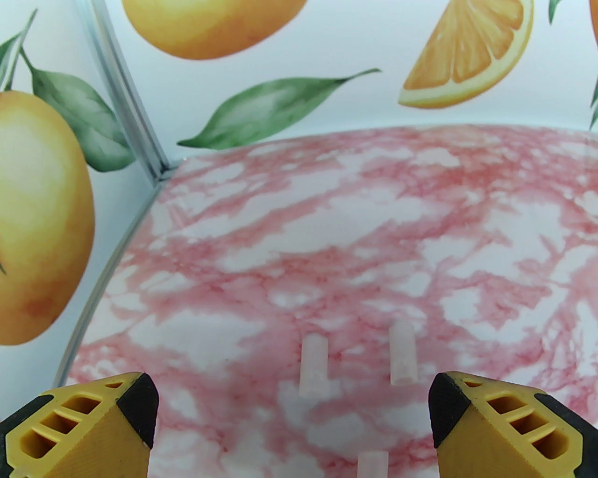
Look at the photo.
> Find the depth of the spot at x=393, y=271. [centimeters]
21.3 cm.
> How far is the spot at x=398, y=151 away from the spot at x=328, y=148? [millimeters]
Close to 82 mm.
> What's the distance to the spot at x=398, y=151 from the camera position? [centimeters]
I'd say 32.0 cm.
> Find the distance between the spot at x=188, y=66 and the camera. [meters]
It's roughly 0.372 m from the lens.
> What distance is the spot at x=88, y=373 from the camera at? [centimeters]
Roughly 20.0 cm.
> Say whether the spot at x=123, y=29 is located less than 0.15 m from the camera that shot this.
no
